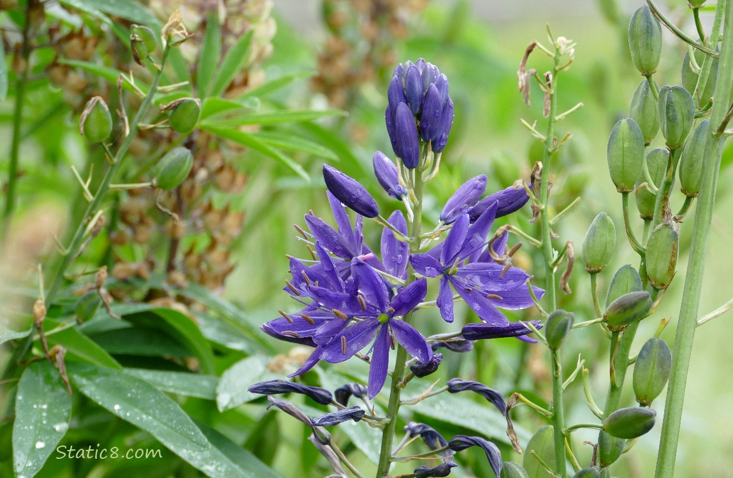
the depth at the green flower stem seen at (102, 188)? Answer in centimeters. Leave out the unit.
36.2
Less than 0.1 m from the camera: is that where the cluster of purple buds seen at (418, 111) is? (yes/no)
No.
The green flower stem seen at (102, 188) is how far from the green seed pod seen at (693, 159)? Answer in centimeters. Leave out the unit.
19.1
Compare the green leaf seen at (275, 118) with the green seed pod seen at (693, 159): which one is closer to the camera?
green seed pod
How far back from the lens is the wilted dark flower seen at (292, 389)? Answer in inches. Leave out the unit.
12.6
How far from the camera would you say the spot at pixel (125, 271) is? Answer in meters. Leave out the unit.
0.444
